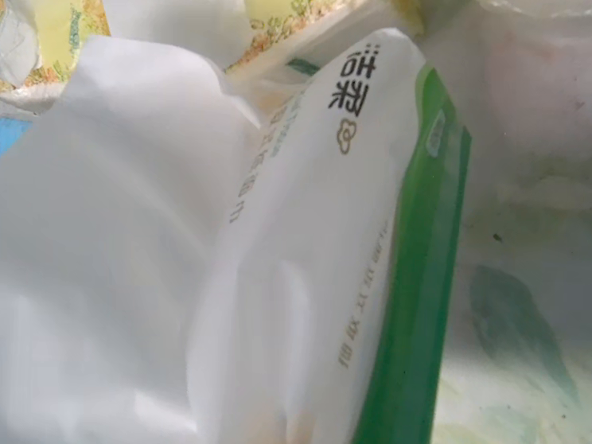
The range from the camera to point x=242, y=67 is 18.3 centimeters.
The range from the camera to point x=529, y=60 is 18.0 centimeters.
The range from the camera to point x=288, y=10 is 17.2 centimeters.
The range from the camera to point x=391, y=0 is 17.1 centimeters.
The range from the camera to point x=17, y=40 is 26.7 centimeters.
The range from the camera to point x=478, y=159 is 19.0 centimeters.
